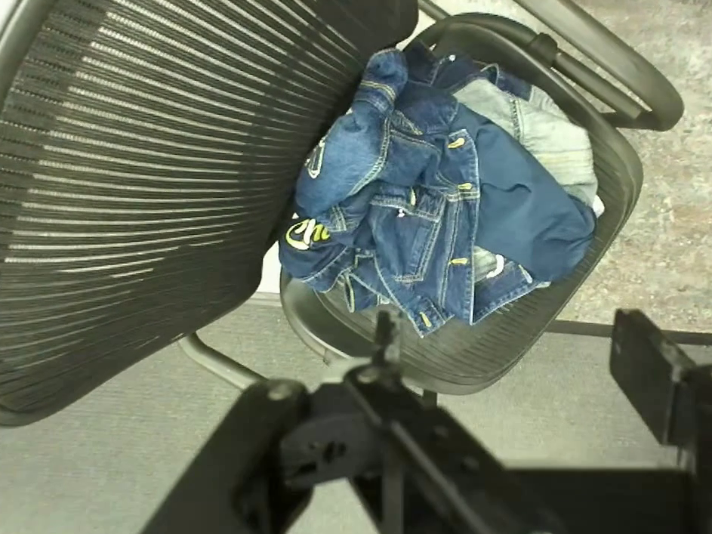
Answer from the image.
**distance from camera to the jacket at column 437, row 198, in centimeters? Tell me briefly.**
Approximately 70.2 cm.

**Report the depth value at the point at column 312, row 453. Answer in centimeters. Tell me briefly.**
Approximately 11.6 cm.

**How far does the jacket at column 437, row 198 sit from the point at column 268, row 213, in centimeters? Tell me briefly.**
21.3 cm

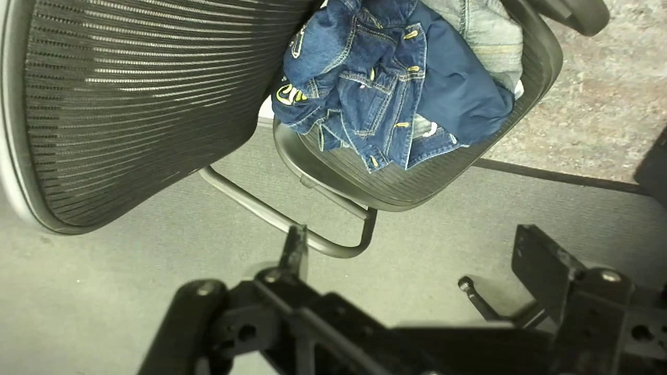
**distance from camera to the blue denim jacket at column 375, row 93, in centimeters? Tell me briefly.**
Approximately 65.5 cm.

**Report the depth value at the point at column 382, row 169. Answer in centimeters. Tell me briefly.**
Approximately 87.6 cm.

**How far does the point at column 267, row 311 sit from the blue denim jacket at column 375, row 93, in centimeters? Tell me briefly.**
58.5 cm

